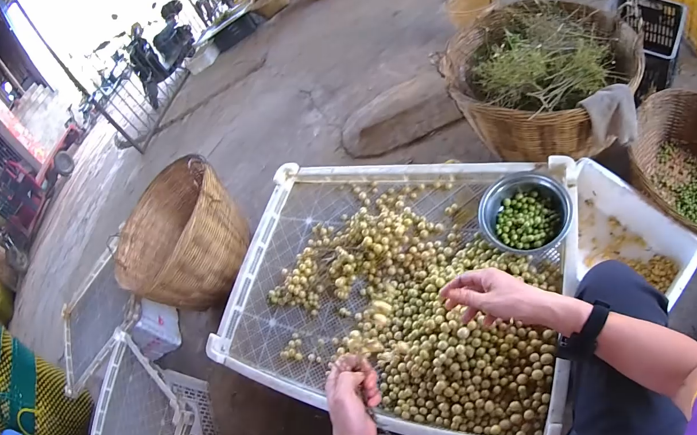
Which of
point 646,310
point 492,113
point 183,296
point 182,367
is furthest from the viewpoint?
point 182,367

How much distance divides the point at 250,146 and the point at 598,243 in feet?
5.85

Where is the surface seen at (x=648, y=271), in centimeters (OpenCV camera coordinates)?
(77.1, 16.5, 67.3)

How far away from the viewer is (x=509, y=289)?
0.38 meters

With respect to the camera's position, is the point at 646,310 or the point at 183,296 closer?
the point at 646,310

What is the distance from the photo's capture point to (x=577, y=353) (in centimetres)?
33.8

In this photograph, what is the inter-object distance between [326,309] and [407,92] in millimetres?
1087

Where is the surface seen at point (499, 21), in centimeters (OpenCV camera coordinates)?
(46.5, -63.8, 93.7)

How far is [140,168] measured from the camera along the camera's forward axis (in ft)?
9.86

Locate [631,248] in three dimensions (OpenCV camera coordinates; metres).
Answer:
(0.751, 0.104, 0.727)

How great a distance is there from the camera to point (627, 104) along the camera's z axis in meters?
0.57

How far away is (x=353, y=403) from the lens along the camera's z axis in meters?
0.36

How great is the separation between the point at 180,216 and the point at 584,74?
1695 mm

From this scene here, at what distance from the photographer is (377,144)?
1407mm

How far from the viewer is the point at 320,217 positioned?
3.086 ft

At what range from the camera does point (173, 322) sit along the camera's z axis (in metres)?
1.54

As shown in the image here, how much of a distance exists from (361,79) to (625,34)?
137.2cm

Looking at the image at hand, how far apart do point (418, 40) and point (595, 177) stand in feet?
4.67

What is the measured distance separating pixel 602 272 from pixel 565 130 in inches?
16.13

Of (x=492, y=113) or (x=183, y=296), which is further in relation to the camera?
(x=183, y=296)

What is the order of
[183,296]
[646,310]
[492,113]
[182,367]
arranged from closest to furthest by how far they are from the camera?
[646,310], [492,113], [183,296], [182,367]

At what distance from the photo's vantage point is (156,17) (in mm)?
4696

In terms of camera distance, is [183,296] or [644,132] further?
[183,296]
